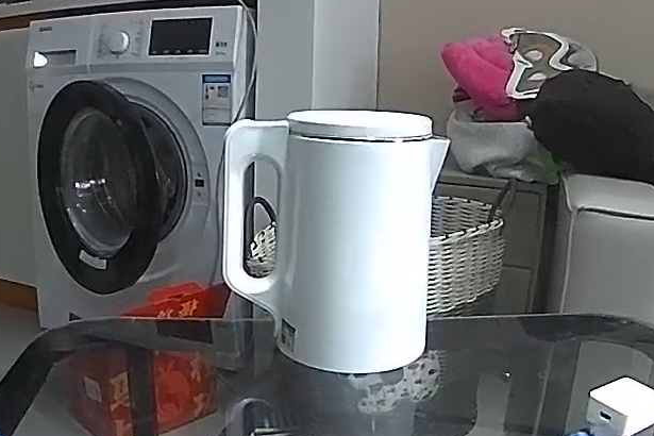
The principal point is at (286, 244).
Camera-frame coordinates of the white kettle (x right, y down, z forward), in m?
(0.052, 0.042, 0.567)
